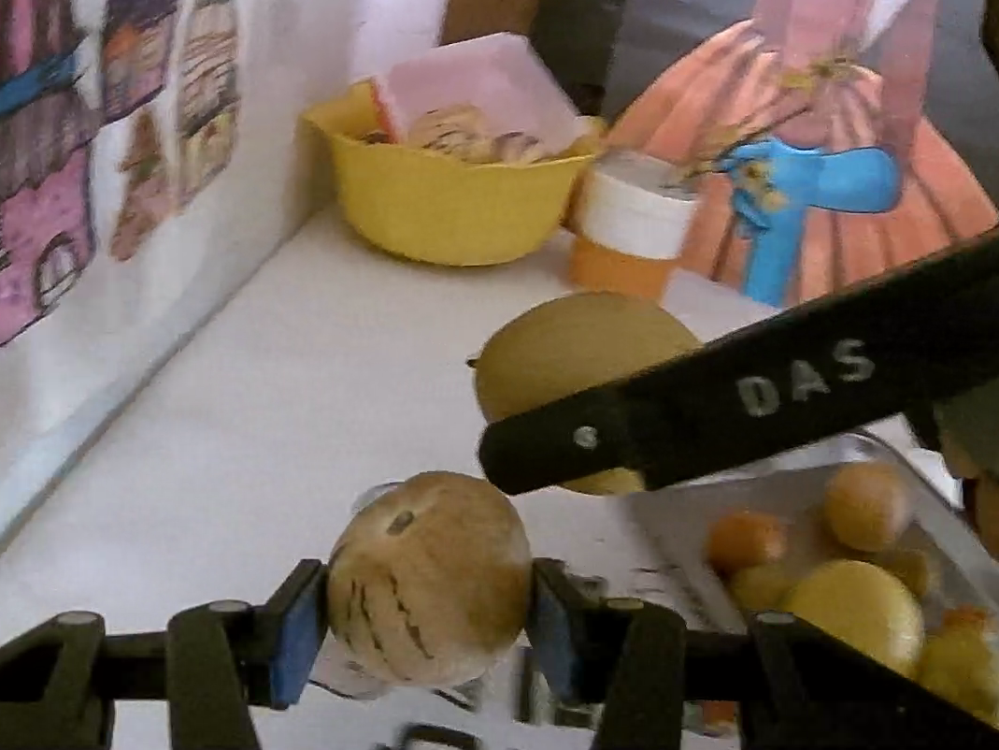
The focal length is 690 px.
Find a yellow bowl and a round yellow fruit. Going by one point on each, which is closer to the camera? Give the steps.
Yellow bowl: at (417, 204), depth ≈ 43.2 cm
Round yellow fruit: at (432, 570), depth ≈ 12.8 cm
Depths: 12.8 < 43.2
Closer to the camera: round yellow fruit
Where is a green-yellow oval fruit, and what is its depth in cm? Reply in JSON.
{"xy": [852, 600], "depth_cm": 20.1}
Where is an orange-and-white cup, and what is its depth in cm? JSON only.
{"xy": [635, 216], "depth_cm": 45.0}
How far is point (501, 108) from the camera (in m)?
0.467
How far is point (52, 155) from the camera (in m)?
0.183
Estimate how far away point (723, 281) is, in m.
0.825
